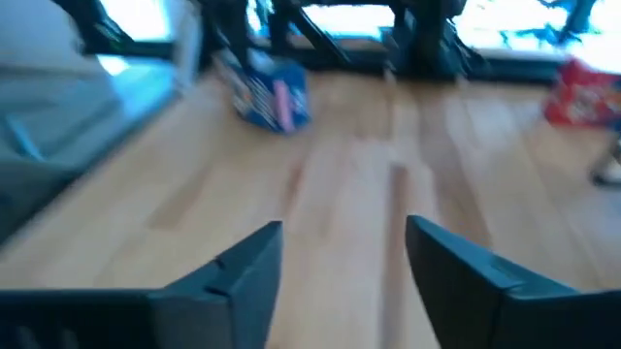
> The red cereal box at (583, 103): how far in front of the fingers, along the direction the hand points in millimetres? Format: JSON
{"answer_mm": 280}
> Should the end effector go left or right so it's aligned with the red cereal box at (583, 103)? Format: JSON
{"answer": "right"}
> In the gripper's own coordinates, how far up or down is the red cereal box at (583, 103) from its approach axis in millimetres? Format: JSON Count down as positive.
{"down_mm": -6}
